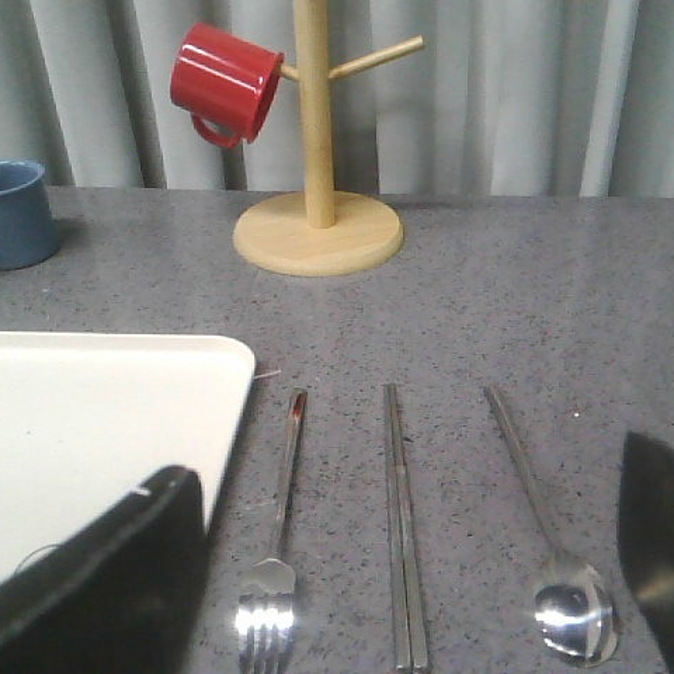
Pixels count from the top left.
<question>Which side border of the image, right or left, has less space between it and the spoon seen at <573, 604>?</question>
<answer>Right</answer>
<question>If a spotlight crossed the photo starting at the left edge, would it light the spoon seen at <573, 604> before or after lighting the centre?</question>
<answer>After</answer>
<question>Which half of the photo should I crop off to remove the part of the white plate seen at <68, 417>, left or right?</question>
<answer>Left</answer>
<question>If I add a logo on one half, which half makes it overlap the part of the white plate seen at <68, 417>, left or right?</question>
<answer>Left</answer>
